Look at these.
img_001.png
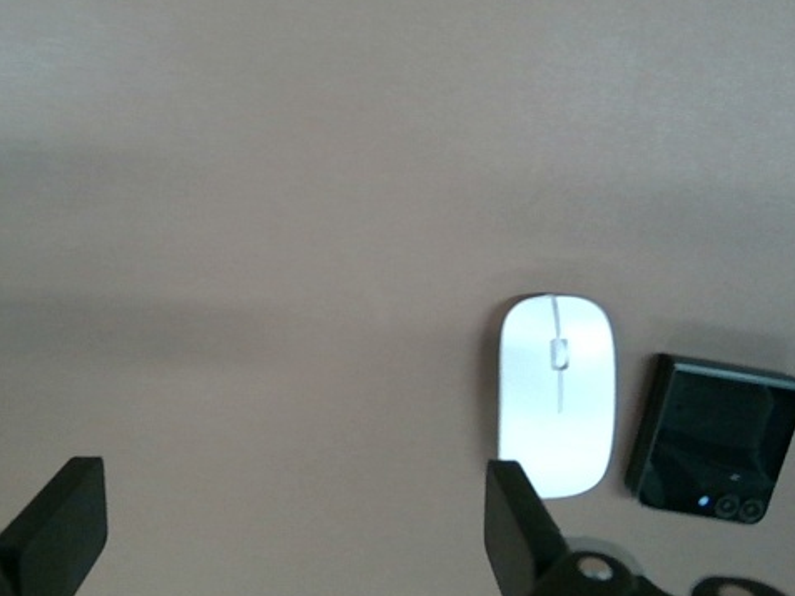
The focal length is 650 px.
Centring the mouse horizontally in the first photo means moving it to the left.
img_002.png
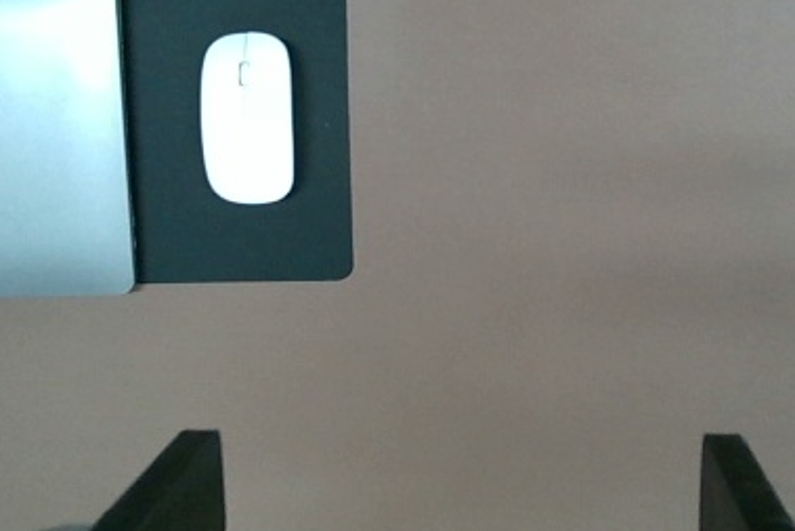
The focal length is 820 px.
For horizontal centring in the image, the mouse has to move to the right.
